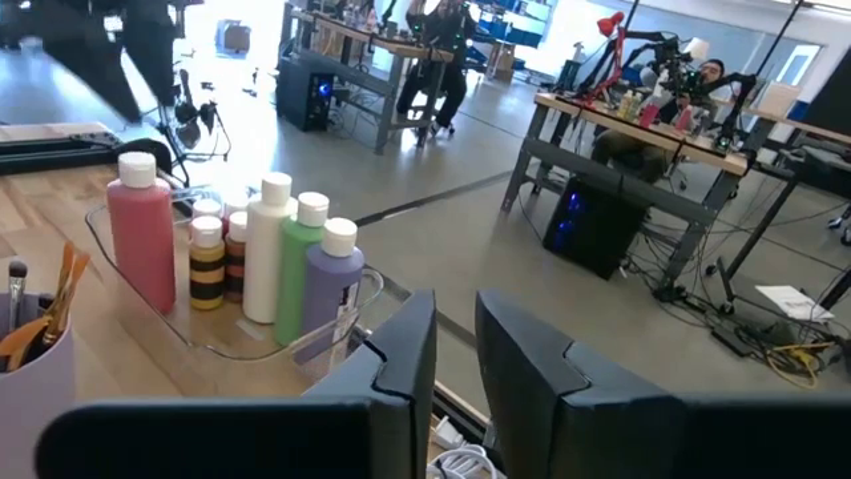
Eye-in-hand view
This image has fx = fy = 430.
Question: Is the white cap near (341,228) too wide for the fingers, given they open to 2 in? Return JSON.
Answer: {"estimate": false}

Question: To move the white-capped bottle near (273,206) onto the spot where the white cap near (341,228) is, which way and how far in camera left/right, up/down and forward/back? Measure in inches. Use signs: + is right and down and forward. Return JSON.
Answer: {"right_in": 2.9, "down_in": 0.8, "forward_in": -2.0}

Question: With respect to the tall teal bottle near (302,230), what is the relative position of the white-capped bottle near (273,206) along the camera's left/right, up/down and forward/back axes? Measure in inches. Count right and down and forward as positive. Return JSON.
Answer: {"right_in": -1.3, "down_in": -0.9, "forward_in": 0.9}

